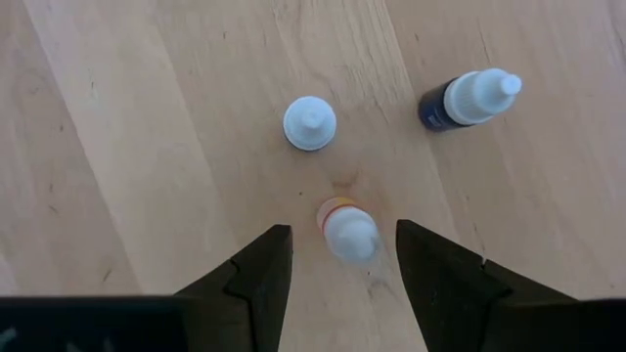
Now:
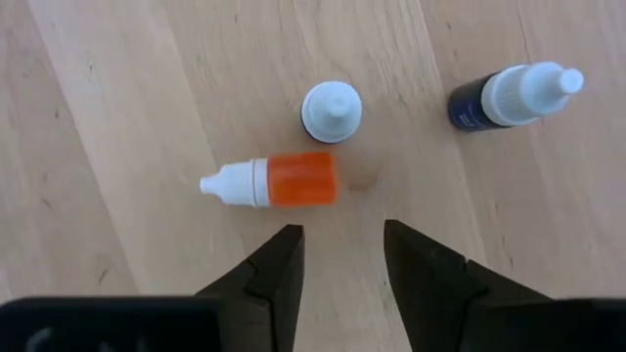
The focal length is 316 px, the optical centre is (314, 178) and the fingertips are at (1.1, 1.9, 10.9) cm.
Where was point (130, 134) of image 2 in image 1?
[129, 144]
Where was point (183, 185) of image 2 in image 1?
[180, 190]
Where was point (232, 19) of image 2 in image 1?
[220, 35]
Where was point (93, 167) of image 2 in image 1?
[95, 175]
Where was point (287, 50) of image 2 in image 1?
[271, 61]
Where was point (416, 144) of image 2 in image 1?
[392, 144]
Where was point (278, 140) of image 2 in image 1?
[266, 145]
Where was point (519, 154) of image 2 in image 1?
[485, 150]
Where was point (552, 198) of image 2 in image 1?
[516, 188]
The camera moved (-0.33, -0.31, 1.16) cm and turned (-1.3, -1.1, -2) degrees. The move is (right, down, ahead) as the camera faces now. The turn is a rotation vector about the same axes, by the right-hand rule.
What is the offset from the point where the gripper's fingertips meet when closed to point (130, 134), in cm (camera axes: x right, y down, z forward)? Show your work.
In image 1: (129, 144)
Lens distortion: small
Without the rotation = (129, 144) rotated by (1.3, 1.1, 2) degrees = (138, 131)
Parallax in x = 138 - 130 = 8 px, too small to triangulate
Depth ~ 12.0 cm
Right of the camera = (x - centre x) * depth / focal length = (130 - 314) * 12.0 / 316 = -7.0 cm
Down from the camera = (y - centre y) * depth / focal length = (134 - 178) * 12.0 / 316 = -1.7 cm
Offset = (right, down, depth) - fingertips = (-7.0, -1.7, 12.0) - (1.1, 1.9, 10.9) = (-8.1, -3.6, 1.1) cm
Is that point where the fingertips would close? no
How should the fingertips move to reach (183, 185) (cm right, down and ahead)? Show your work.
In image 1: (180, 190)
Lens distortion: small
Without the rotation = (180, 190) rotated by (1.3, 1.1, 2) degrees = (187, 178)
Parallax in y = 178 - 185 = -7 px, too small to triangulate
Depth ~ 12.2 cm
Right of the camera = (x - centre x) * depth / focal length = (183 - 314) * 12.2 / 316 = -5.1 cm
Down from the camera = (y - centre y) * depth / focal length = (185 - 178) * 12.2 / 316 = 0.3 cm
Offset = (right, down, depth) - fingertips = (-5.1, 0.3, 12.2) - (1.1, 1.9, 10.9) = (-6.2, -1.6, 1.3) cm
Is that point where the fingertips would close? no
